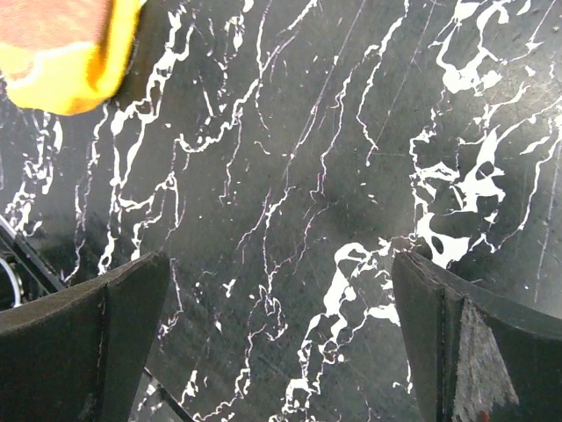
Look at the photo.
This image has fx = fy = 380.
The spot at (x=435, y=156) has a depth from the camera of 0.186 meters.
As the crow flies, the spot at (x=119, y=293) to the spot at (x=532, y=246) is 0.172 meters.
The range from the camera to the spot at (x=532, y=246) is 0.169 meters.
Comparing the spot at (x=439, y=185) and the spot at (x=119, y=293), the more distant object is the spot at (x=439, y=185).
